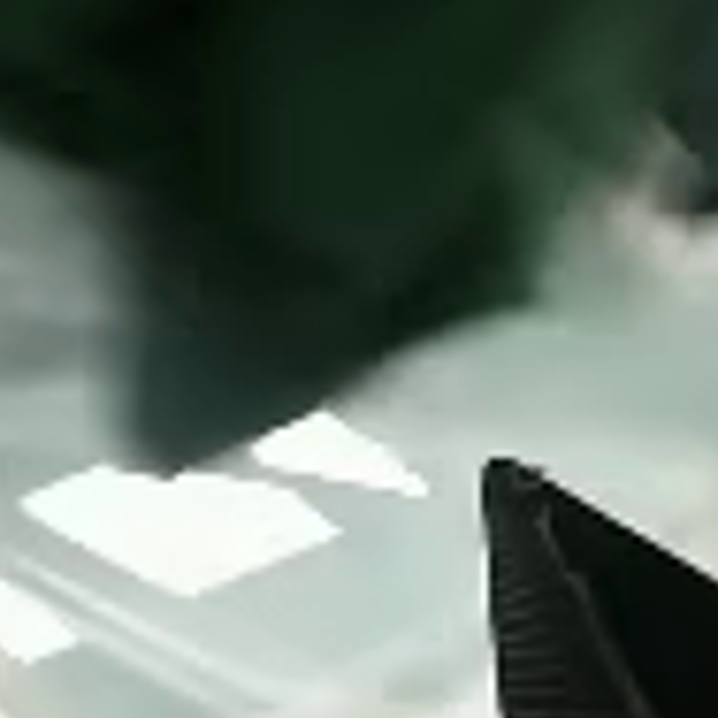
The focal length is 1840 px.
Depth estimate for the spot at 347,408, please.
Approximately 34.6 cm.
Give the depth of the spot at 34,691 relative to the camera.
That's 30.6 cm.
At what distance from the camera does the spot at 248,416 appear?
It's about 32.8 cm away.
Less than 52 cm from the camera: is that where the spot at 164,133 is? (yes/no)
Yes
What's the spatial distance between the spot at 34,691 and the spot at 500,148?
13.7 cm or so.
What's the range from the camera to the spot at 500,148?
Roughly 35.9 cm.
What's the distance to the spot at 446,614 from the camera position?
Roughly 38.1 cm.
